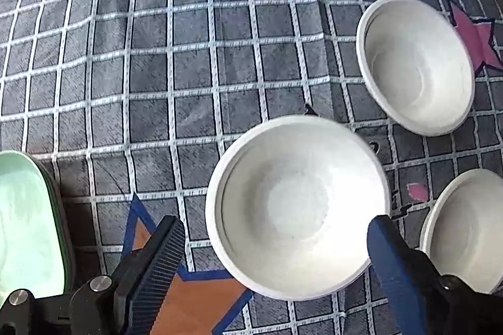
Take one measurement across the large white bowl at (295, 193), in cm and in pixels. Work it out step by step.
Actual size ≈ 13.0 cm
Edges: (261, 293), (329, 120)
Apparent size = √((329 - 261)² + (293 - 120)²) = 186 px
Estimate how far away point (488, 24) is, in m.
0.322
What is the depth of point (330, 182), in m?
0.245
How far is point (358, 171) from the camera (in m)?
0.226
